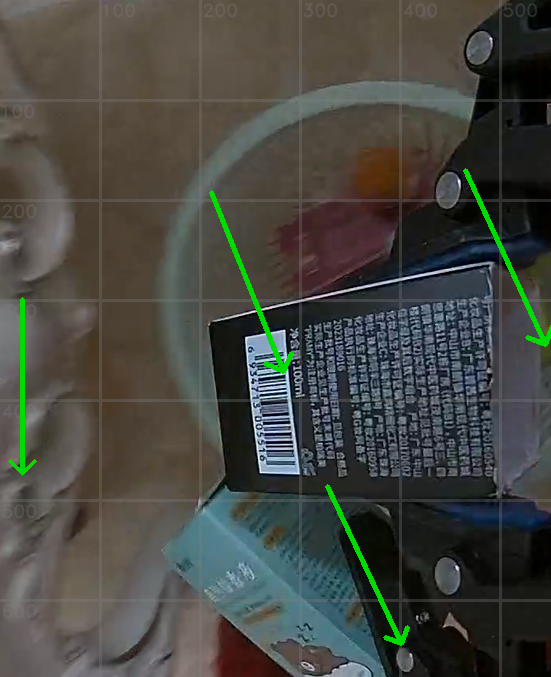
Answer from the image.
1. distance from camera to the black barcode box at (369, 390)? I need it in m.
0.089 m
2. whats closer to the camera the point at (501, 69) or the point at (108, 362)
the point at (501, 69)
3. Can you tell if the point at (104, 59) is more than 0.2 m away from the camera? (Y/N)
Y
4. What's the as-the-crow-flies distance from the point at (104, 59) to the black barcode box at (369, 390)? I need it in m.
0.548 m
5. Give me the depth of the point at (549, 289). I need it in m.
0.275 m
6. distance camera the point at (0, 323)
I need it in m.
0.191 m
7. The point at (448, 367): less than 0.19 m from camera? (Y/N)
Y
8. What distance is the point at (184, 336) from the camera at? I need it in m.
0.290 m
